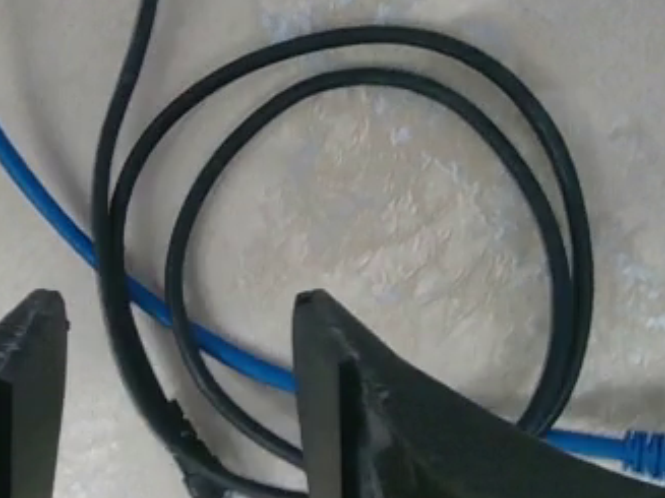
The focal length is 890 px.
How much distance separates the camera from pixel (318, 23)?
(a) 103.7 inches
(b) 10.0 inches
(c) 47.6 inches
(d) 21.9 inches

b

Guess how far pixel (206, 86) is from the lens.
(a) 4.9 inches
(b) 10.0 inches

b

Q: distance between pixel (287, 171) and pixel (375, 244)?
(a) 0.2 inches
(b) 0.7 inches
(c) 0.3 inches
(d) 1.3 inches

d

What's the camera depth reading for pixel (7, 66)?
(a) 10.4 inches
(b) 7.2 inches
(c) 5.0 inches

a

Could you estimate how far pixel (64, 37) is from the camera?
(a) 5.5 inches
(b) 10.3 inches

b

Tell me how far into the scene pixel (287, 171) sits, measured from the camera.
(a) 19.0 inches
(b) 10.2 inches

b

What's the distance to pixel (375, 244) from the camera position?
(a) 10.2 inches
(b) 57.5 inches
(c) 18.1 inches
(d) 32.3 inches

a

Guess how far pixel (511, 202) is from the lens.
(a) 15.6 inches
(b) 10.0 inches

b

